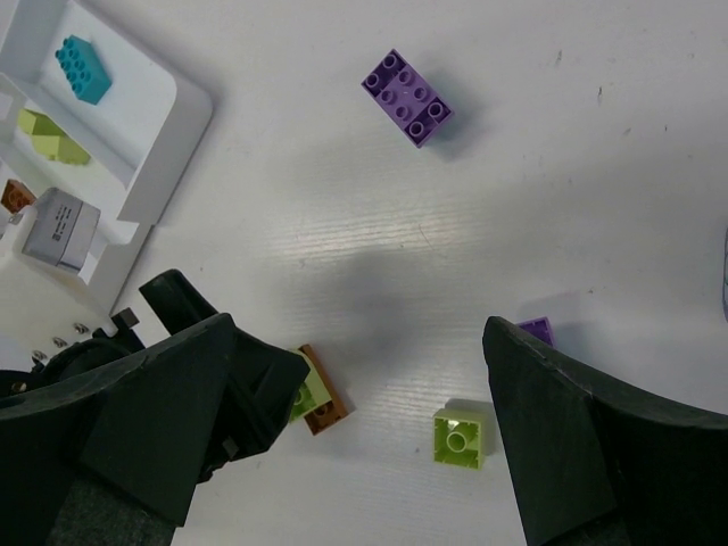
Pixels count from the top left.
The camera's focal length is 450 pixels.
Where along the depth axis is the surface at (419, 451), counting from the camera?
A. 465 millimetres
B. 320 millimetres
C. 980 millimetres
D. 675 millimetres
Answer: B
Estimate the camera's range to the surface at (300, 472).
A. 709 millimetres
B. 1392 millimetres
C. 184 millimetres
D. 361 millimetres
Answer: D
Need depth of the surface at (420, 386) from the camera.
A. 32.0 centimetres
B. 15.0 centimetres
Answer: A
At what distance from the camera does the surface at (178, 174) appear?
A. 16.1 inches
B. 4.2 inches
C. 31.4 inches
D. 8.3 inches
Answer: A
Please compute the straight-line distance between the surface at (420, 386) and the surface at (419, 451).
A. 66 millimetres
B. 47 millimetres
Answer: B
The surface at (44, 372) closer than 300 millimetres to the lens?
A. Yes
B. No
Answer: A
